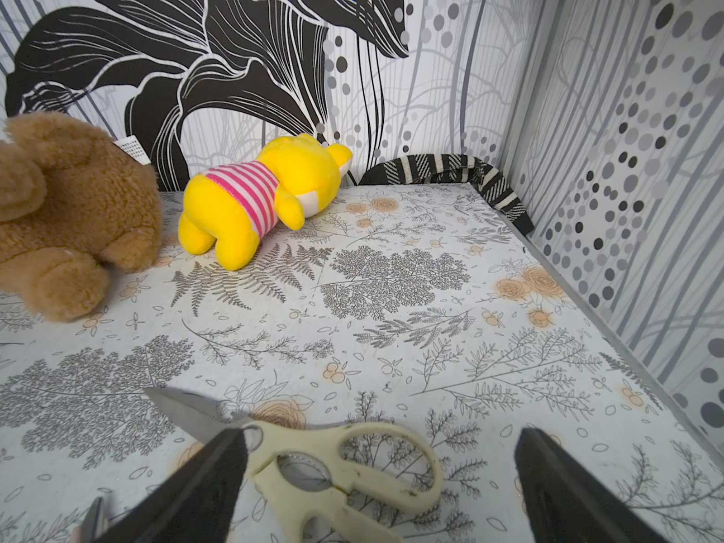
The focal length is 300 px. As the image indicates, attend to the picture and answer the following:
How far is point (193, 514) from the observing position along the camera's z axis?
0.073 m

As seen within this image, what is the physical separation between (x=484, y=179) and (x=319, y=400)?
408mm

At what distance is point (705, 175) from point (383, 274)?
282 millimetres

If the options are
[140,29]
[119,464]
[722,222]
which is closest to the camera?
[119,464]

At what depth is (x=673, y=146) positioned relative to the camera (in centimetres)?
25.4

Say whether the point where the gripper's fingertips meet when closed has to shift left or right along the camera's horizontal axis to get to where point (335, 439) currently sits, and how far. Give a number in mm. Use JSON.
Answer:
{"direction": "left", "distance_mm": 22}

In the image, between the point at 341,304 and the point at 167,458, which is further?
the point at 341,304

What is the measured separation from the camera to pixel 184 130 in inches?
17.59

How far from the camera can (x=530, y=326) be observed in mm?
261

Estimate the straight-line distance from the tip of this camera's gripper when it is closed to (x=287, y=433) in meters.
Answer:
0.116

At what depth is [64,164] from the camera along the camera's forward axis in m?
0.257

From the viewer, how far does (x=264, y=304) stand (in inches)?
10.99

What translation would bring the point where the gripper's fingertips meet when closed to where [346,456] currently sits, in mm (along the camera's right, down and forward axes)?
(-16, 54, 90)

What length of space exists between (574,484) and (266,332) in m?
0.227

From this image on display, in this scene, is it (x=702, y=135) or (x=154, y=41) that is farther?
(x=154, y=41)

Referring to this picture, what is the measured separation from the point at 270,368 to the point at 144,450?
3.18 inches

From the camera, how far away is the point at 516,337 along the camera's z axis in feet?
0.826

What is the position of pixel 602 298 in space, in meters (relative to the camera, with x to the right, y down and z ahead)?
(0.275, 0.029, 0.330)

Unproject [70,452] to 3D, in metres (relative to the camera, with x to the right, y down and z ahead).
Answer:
(-0.170, 0.099, 0.190)

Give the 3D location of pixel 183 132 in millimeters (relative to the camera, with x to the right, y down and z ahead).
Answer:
(-251, -183, 448)

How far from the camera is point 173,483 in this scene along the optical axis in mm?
73

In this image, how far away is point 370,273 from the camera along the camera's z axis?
1.028ft

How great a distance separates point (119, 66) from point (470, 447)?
0.554 m

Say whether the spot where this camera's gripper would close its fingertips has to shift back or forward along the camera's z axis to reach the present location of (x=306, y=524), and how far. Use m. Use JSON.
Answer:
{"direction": "forward", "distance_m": 0.067}

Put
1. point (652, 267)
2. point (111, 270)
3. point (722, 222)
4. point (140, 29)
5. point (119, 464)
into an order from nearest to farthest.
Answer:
1. point (119, 464)
2. point (722, 222)
3. point (652, 267)
4. point (111, 270)
5. point (140, 29)

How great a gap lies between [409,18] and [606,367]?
43.6 centimetres

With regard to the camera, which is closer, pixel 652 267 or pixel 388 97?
pixel 652 267
